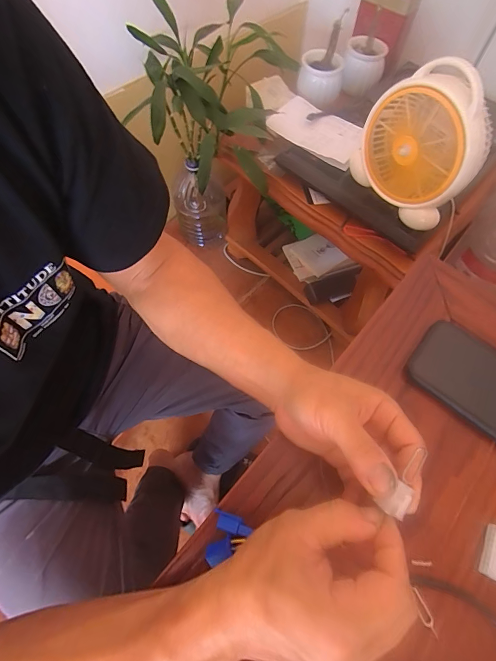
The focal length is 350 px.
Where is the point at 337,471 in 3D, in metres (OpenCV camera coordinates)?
(0.076, 0.117, 0.300)

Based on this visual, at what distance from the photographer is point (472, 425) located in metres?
0.313

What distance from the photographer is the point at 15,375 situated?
273 millimetres

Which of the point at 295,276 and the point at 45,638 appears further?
the point at 295,276

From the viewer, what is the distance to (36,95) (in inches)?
7.19

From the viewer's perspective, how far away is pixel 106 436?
1.690 feet

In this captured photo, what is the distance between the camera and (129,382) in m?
0.532

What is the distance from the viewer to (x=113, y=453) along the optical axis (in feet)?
1.829

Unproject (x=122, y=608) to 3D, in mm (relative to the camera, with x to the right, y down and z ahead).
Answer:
(-77, 171, 236)

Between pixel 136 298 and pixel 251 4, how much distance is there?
1.310 meters

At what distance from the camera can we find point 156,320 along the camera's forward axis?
13.64 inches

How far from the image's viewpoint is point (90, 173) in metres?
0.234

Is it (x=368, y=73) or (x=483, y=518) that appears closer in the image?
(x=483, y=518)

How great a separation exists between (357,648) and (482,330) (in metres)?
0.305

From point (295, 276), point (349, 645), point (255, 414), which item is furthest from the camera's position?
point (295, 276)

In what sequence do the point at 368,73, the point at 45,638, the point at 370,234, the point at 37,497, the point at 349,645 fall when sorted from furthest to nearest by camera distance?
the point at 368,73 → the point at 370,234 → the point at 37,497 → the point at 45,638 → the point at 349,645

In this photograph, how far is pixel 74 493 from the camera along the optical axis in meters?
0.491

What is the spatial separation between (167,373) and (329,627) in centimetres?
40.4

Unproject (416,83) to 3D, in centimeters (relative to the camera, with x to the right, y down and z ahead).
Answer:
(26.9, -39.5, 50.5)

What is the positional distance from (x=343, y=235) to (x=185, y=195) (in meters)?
0.543

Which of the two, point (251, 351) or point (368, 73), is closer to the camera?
point (251, 351)

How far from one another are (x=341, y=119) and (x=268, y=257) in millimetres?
461

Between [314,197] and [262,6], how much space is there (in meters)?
0.881
